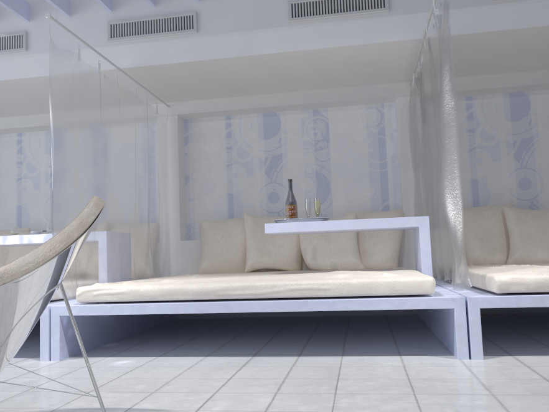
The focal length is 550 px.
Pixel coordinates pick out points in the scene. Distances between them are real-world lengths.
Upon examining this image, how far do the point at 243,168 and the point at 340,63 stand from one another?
144 cm

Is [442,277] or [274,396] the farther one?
[442,277]

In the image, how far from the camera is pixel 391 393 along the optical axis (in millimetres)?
2092

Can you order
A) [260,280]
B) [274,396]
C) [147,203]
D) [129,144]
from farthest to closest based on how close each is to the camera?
[147,203] > [129,144] > [260,280] > [274,396]

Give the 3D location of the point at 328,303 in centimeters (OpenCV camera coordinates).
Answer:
(27, 49, 280)

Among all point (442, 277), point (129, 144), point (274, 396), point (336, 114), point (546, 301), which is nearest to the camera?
point (274, 396)

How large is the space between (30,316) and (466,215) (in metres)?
3.80

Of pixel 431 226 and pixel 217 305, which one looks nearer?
pixel 217 305

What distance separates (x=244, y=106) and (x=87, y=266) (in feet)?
7.27

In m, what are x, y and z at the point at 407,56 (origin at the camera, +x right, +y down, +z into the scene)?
(1.01, -1.13, 4.20)

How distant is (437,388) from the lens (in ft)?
7.01

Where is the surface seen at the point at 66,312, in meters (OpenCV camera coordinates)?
(-1.14, 0.59, 3.02)

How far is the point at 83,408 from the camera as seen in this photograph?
2007mm

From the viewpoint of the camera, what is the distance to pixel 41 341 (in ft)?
9.91

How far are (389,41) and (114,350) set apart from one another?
9.04 ft

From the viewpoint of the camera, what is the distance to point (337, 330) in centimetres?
383

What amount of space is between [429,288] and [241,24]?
7.91ft

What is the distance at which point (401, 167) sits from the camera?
4.80 metres

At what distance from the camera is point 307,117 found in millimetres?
5164

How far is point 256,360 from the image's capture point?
2.83 metres

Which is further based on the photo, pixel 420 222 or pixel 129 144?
pixel 129 144

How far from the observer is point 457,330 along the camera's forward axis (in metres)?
2.70

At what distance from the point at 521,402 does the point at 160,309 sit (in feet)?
5.86
